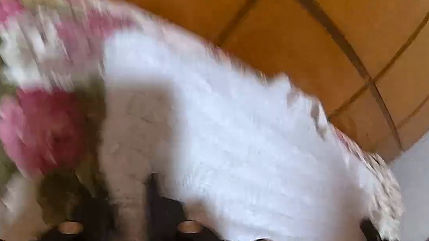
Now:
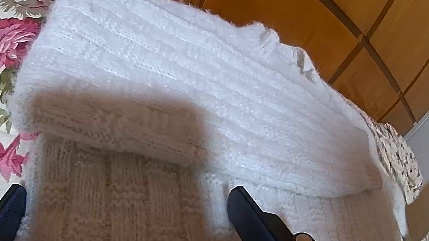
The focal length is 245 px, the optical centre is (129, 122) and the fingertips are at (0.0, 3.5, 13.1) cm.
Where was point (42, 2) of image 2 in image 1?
[72, 59]
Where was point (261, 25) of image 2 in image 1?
[287, 80]
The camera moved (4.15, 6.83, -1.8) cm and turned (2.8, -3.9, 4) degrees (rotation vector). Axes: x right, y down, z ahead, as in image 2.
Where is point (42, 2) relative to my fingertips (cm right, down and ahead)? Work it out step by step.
Match in image 1: (72, 59)
Lens distortion: too large to triangulate
Depth by eye: about 18.4 cm
Right of the camera: about -7.5 cm
Down from the camera: about -10.4 cm
From the fingertips = (right, down, depth) - fingertips = (-7.5, -10.4, 18.4) - (0.0, 3.5, 13.1) = (-7.5, -13.9, 5.3) cm
Is that point where the fingertips would close? no
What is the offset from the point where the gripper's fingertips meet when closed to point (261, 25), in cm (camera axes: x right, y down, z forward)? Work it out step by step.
Match in image 1: (287, 80)
Lens distortion: too large to triangulate
Depth by eye: about 25.9 cm
Right of the camera: about 16.7 cm
Down from the camera: about -12.2 cm
From the fingertips = (right, down, depth) - fingertips = (16.7, -12.2, 25.9) - (0.0, 3.5, 13.1) = (16.7, -15.7, 12.8) cm
Is that point where the fingertips would close? no
